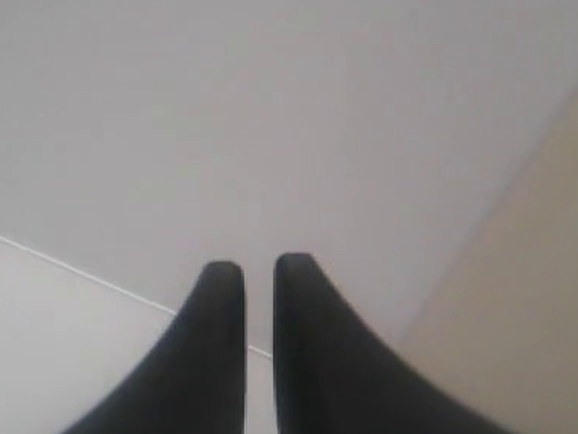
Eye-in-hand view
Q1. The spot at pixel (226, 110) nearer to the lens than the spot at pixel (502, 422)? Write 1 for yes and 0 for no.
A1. 0

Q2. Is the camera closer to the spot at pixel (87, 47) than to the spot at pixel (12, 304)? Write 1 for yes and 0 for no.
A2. 1

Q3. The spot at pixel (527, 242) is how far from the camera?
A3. Around 632 mm

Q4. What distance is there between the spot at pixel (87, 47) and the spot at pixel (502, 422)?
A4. Around 448 mm

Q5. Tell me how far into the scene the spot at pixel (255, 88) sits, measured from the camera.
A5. Around 665 mm

